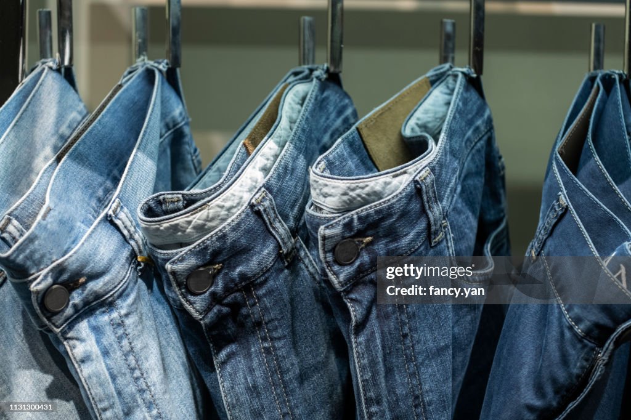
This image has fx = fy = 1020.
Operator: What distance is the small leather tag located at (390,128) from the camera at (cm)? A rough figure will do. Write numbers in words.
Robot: Seventy-five centimetres
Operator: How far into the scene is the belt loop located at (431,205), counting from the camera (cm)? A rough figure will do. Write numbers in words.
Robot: Sixty-six centimetres
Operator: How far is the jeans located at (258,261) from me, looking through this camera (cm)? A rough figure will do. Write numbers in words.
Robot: Sixty-six centimetres
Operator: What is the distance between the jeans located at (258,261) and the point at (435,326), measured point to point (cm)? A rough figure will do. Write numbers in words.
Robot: Twelve centimetres
